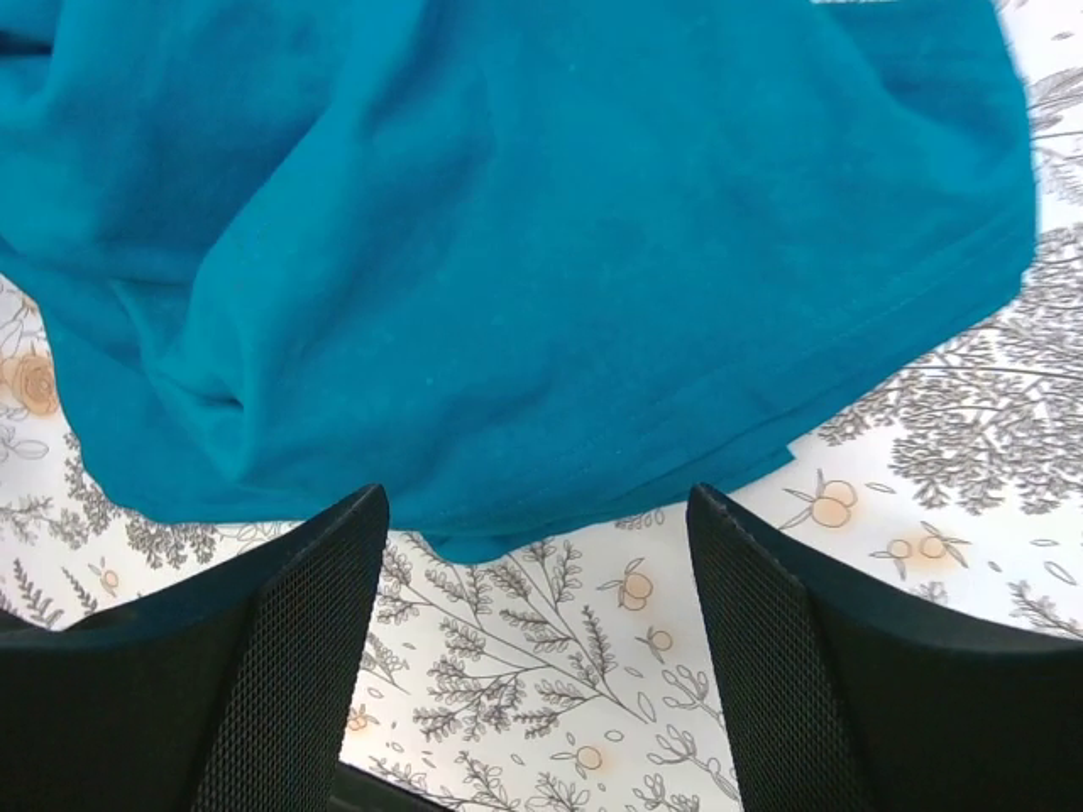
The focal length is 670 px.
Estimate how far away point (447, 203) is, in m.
0.184
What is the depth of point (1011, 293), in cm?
17.8
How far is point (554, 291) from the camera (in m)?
0.193
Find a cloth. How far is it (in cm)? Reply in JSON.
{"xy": [415, 246], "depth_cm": 18.2}
